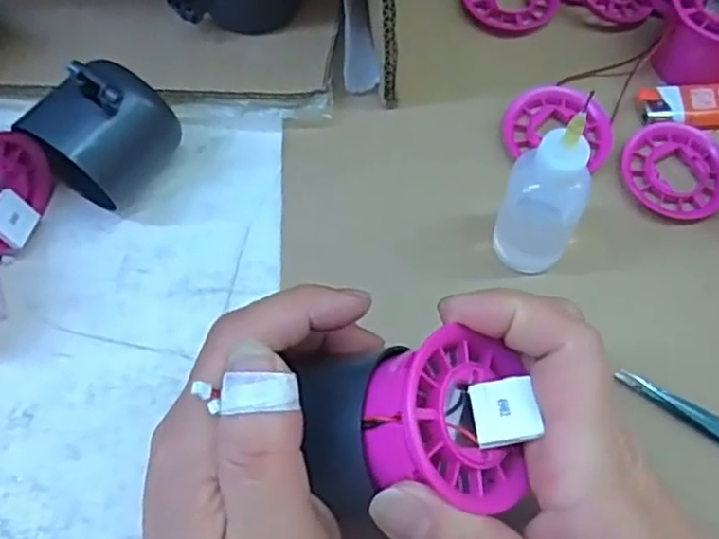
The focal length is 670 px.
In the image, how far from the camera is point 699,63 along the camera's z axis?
0.333 m

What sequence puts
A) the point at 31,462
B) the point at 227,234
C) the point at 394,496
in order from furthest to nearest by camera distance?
the point at 227,234 → the point at 31,462 → the point at 394,496

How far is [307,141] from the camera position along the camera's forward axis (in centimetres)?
35.6

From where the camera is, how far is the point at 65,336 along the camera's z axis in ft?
1.080

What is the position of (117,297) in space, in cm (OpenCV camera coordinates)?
(-11.3, 1.3, 33.5)

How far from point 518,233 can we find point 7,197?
0.775ft

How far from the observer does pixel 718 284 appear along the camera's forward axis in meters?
0.308

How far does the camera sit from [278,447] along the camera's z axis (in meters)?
0.195

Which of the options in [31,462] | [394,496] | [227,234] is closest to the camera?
[394,496]

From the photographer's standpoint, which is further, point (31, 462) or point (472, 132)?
point (472, 132)

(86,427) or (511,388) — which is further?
(86,427)

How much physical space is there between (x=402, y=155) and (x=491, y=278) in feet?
0.286

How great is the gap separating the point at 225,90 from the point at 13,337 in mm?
156

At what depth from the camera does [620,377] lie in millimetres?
294

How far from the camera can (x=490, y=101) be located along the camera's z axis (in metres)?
0.363

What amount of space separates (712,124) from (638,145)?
0.045 meters

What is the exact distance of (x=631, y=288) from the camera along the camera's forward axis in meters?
0.310

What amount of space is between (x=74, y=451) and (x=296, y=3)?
0.256 m

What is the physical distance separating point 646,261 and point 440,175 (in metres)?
0.117

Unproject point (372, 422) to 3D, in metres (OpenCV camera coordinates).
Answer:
(0.005, 0.047, 0.208)

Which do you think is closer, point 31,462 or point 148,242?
point 31,462

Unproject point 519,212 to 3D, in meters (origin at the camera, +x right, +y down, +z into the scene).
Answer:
(0.074, -0.026, 0.299)

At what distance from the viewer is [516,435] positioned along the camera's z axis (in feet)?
0.653
